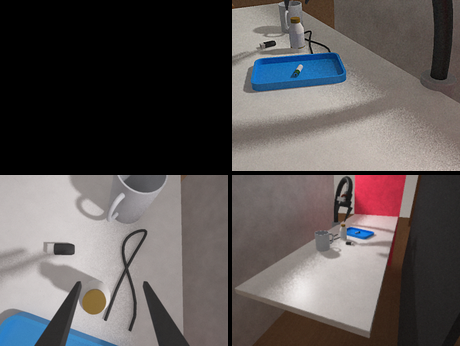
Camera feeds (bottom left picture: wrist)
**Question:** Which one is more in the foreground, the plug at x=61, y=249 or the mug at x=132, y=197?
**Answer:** The mug.

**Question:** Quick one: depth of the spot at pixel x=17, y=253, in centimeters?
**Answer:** Its depth is about 24.3 cm.

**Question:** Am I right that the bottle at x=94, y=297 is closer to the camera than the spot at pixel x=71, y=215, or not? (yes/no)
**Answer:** Yes.

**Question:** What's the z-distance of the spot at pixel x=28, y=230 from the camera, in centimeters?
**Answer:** The camera is 25.2 cm from the spot at pixel x=28, y=230.

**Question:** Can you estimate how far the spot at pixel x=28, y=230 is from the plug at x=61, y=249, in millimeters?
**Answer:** Somewhere around 86 mm.

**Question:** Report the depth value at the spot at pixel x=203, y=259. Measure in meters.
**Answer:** Roughly 0.576 m from the viewpoint.

